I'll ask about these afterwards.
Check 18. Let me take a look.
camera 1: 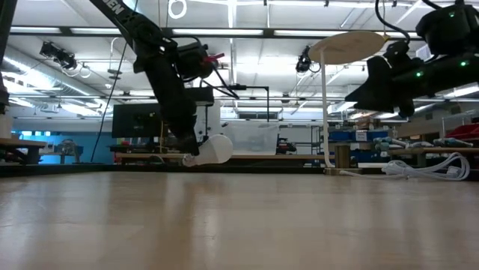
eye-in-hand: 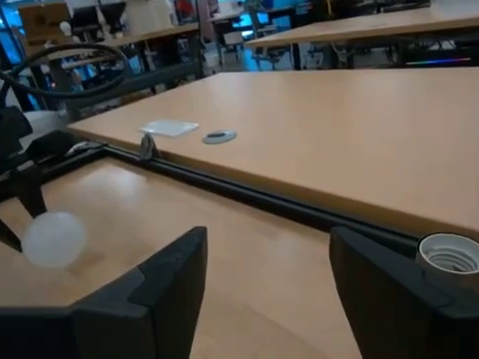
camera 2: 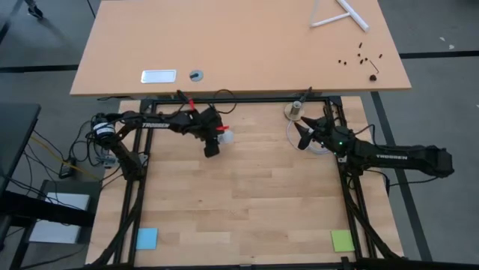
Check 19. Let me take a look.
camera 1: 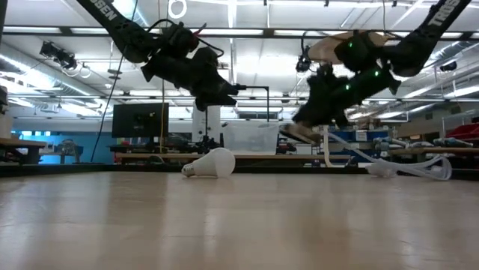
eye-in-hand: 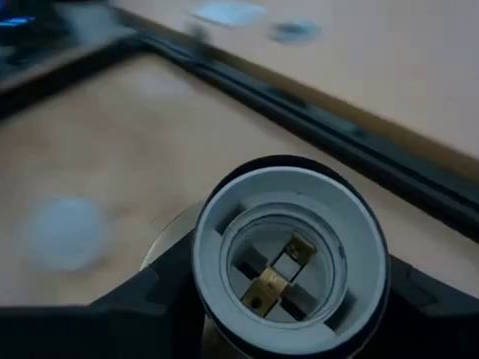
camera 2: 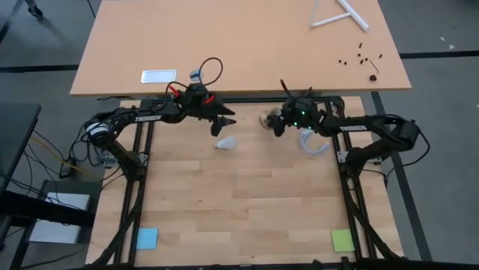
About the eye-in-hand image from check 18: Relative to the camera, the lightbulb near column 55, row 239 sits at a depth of 33.1cm.
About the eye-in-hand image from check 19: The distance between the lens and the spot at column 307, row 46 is 49.3cm.
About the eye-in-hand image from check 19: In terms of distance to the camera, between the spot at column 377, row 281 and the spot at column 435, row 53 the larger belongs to the spot at column 435, row 53.
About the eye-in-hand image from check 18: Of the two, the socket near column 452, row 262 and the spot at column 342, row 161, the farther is the spot at column 342, row 161.
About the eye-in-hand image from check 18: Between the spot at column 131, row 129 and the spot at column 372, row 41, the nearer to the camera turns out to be the spot at column 131, row 129.
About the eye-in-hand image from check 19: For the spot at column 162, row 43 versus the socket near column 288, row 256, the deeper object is the spot at column 162, row 43.
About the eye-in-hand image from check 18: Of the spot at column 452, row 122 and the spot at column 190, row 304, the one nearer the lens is the spot at column 190, row 304.
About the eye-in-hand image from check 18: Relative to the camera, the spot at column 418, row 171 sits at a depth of 43.9cm.
